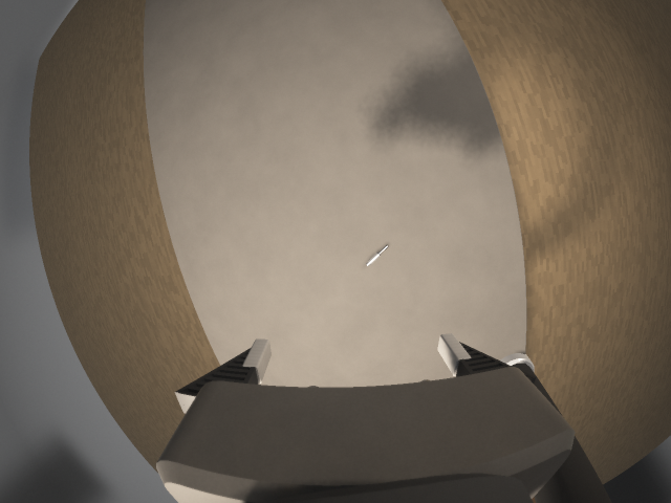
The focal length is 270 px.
which of the spot at pixel (496,113) and the plug at (375,256) does the camera see from farther away
Reply in plain English. Answer: I think the spot at pixel (496,113).
Can you tell me whether the spot at pixel (141,87) or the spot at pixel (163,188) is closer to the camera? Reply in plain English. Answer: Pretty sure it's the spot at pixel (163,188).
Tell me how far into the scene the spot at pixel (450,235) sits, measured from the camera. Reply in plain English. Answer: Close to 0.360 meters.
I need to know if the spot at pixel (197,44) is closer than 0.1 meters to the camera. Answer: Nope.
